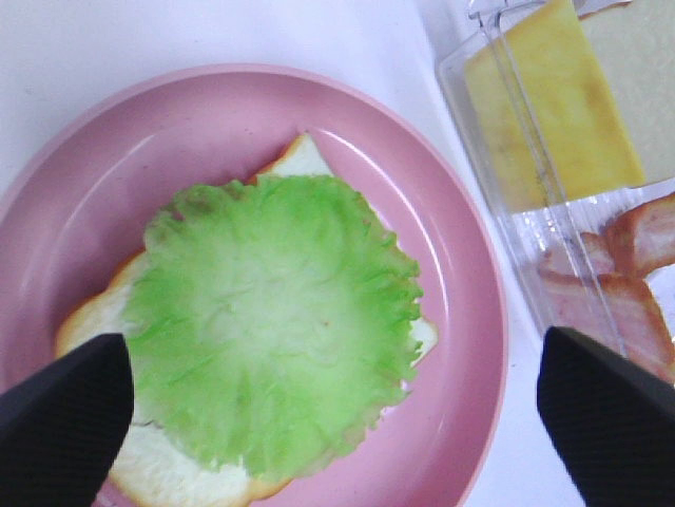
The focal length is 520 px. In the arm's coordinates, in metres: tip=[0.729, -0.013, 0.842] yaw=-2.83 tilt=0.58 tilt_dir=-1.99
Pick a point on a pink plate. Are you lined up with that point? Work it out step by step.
Pink plate: pixel (212, 124)
Where the gripper would land: (247, 326)
Offset right in the picture ≈ -0.011 m
Offset up in the picture ≈ 0.078 m
Picture right, in the arm's axes = (cos(yaw), sin(yaw)) = (cos(-2.83), sin(-2.83)) = (-0.952, -0.307)
Picture up, in the arm's axes = (-sin(yaw), cos(yaw)) = (0.307, -0.952)
Move = offset right × picture right + offset up × picture up = -0.011 × (-0.952, -0.307) + 0.078 × (0.307, -0.952) = (0.034, -0.071) m
New position = tip + move = (0.729, -0.013) + (0.034, -0.071) = (0.763, -0.084) m
Length of the move = √(0.034² + (-0.071)²) = 0.079 m
Lined up (within 0.02 m)? 0.079 ≥ 0.02, so no
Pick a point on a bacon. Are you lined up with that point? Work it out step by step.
Bacon: pixel (640, 237)
Where the gripper would land: (247, 326)
Offset right in the picture ≈ 0.260 m
Offset up in the picture ≈ 0.042 m
Picture right, in the arm's axes = (cos(yaw), sin(yaw)) = (cos(-2.83), sin(-2.83)) = (-0.952, -0.307)
Picture up, in the arm's axes = (-sin(yaw), cos(yaw)) = (0.307, -0.952)
Move = offset right × picture right + offset up × picture up = 0.260 × (-0.952, -0.307) + 0.042 × (0.307, -0.952) = (-0.235, -0.120) m
New position = tip + move = (0.729, -0.013) + (-0.235, -0.120) = (0.494, -0.133) m
Length of the move = √((-0.235)² + (-0.120)²) = 0.264 m
Lined up (within 0.02 m)? 0.264 ≥ 0.02, so no
